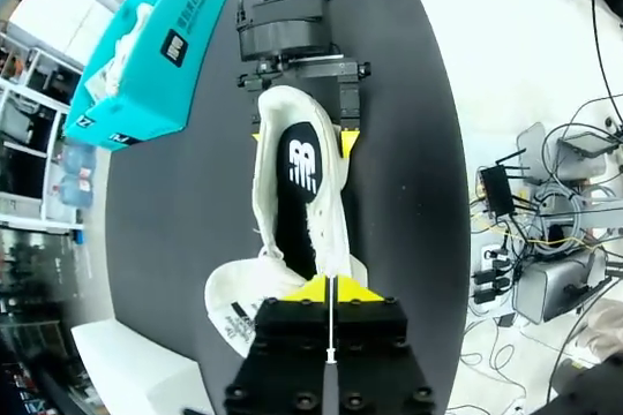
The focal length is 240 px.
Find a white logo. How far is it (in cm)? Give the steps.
Pixel: (301, 151)
Endpoints: (303, 143), (303, 186)
Size in the image = 186 - 143 = 43 px
Physical size ≈ 4.5 cm
Distance = focal length · physical size / size in the image = 240 · 4.5 / 43 = 25.1 cm
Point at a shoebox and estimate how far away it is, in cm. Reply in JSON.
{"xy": [150, 107], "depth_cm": 26.8}
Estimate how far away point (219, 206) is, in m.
0.318
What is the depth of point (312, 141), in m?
0.251
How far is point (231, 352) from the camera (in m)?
0.287
